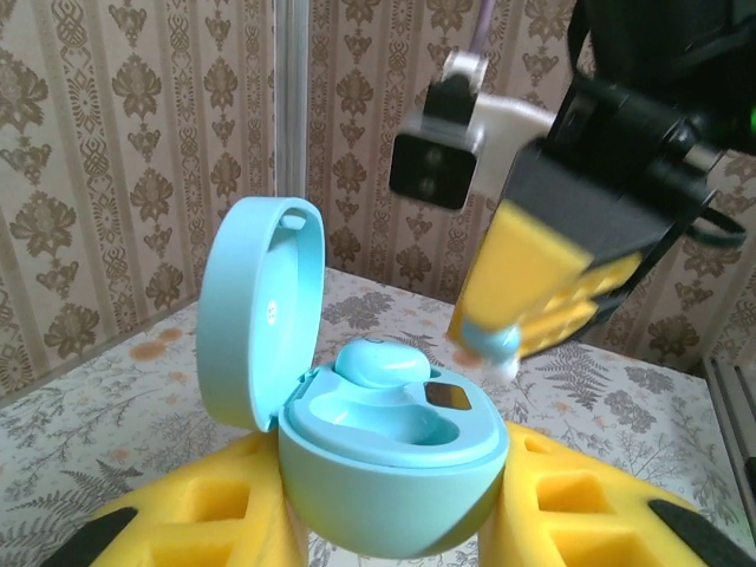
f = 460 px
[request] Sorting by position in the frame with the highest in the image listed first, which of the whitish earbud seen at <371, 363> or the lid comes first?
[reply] the lid
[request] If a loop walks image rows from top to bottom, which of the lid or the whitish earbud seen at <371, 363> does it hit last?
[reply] the whitish earbud
